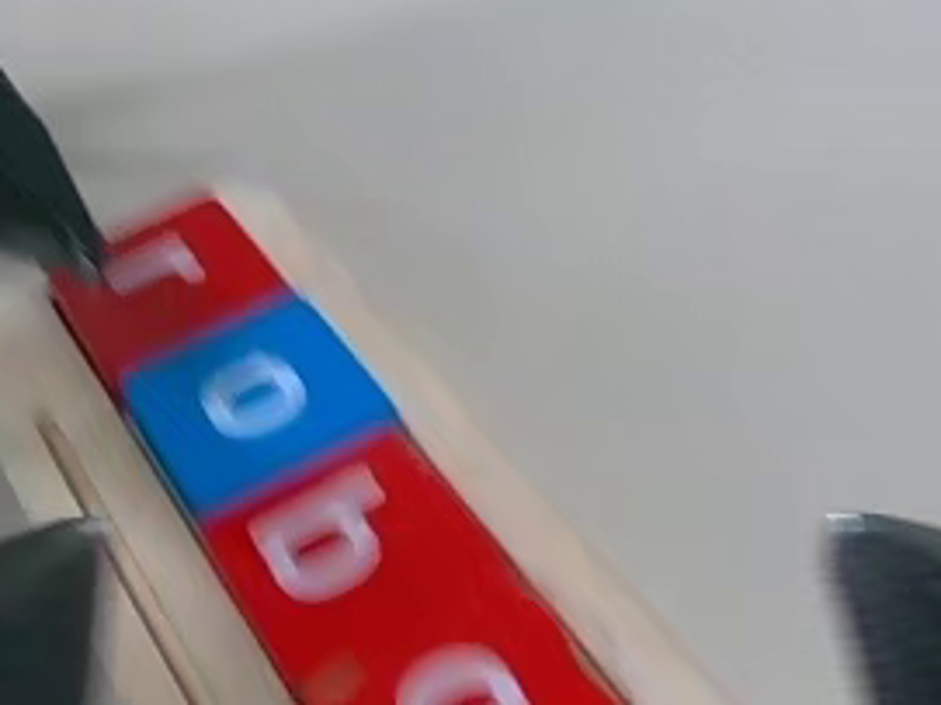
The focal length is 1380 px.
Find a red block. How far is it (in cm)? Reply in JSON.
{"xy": [189, 272], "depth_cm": 21.0}
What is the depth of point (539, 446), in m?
0.19
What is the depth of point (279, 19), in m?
0.27
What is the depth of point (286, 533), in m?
0.18
